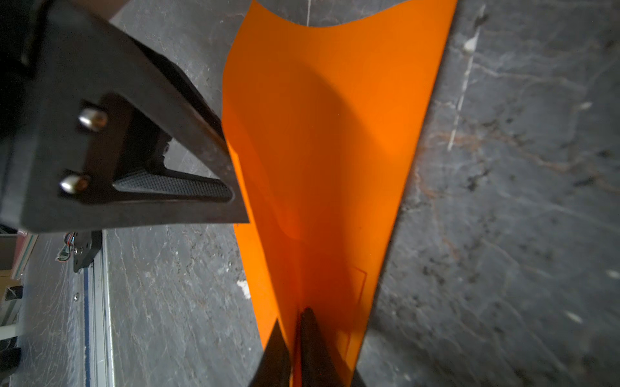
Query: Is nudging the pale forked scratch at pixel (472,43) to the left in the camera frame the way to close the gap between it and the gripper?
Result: yes
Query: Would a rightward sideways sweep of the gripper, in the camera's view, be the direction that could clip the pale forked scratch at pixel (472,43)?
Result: yes
